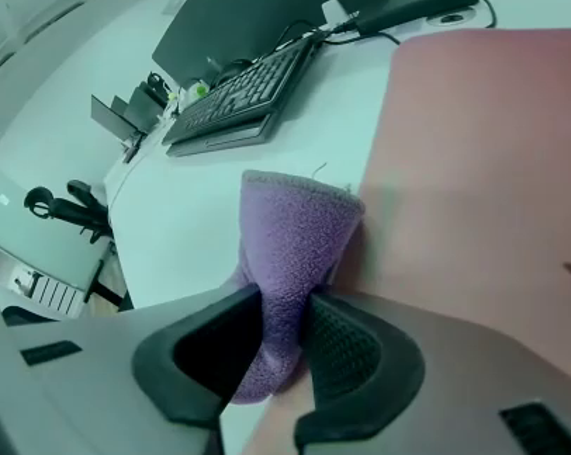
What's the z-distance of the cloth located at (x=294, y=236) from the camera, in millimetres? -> 98 mm.
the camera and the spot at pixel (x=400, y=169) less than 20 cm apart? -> Yes.
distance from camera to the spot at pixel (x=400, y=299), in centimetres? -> 10.2 cm.
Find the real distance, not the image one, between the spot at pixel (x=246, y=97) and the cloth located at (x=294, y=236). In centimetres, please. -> 23.0 cm.
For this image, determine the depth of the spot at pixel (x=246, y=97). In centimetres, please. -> 24.0 cm.
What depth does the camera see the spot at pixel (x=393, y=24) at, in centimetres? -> 19.4 cm.
